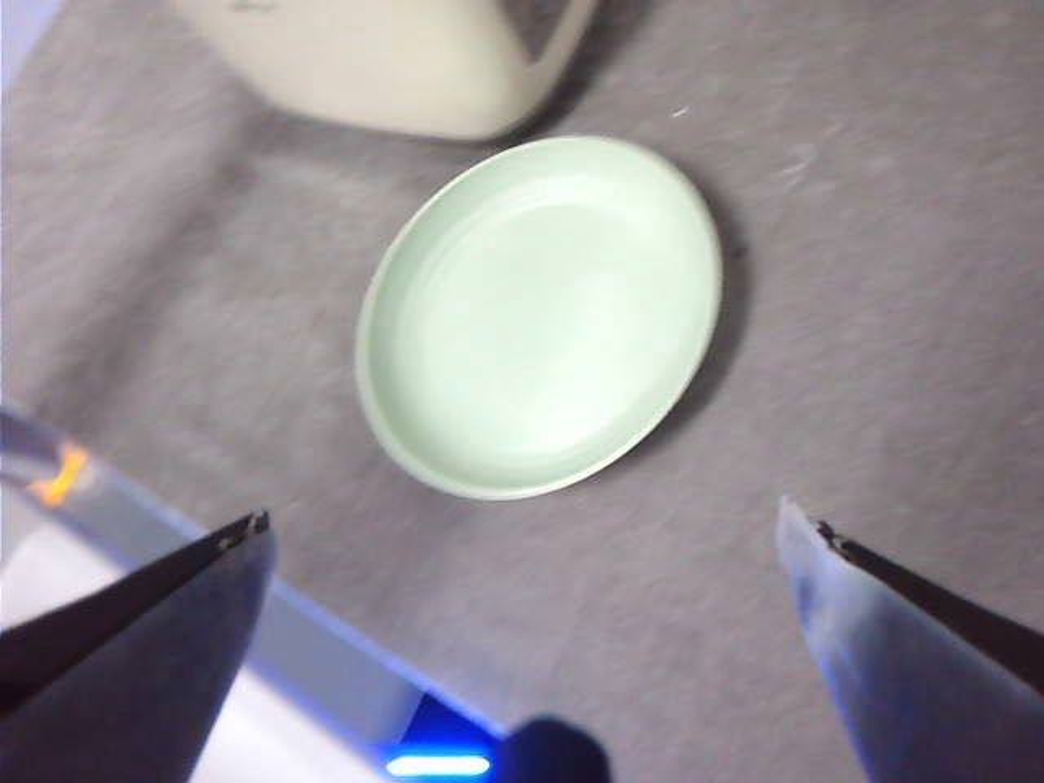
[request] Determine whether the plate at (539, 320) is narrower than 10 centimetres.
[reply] no
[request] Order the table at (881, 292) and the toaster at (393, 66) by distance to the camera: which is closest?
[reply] The table is closest.
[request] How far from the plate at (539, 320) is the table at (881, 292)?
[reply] About 0.165 metres, straight-line.
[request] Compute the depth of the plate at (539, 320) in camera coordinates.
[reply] I'd estimate 0.393 metres.
